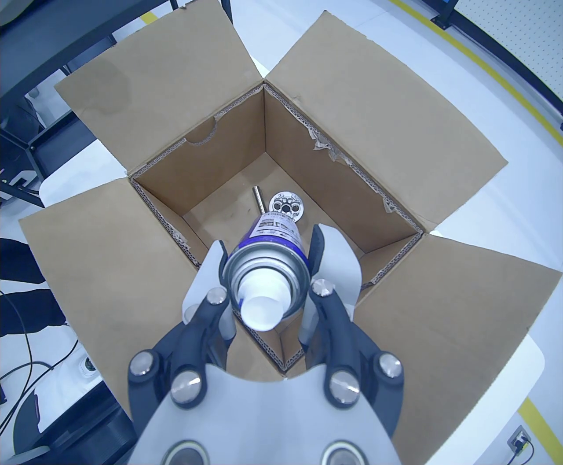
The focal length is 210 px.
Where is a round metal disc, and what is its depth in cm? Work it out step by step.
Pixel: (286, 204)
Endpoints: (272, 197), (303, 211)
Size in pixels = √((303 − 272)² + (211 − 197)²) = 34 px
Real size ≈ 5.8 cm
Depth = focal length × real size ÷ size in pixels = 210 × 5.8 ÷ 34 = 35.8 cm
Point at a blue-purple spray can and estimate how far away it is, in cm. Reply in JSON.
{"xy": [276, 230], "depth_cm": 11.2}
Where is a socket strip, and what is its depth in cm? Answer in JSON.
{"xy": [85, 366], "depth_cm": 58.4}
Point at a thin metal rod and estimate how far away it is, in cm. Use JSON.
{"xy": [258, 199], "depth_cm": 40.4}
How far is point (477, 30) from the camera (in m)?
1.306
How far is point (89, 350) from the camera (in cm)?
17.5
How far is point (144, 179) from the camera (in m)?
0.278
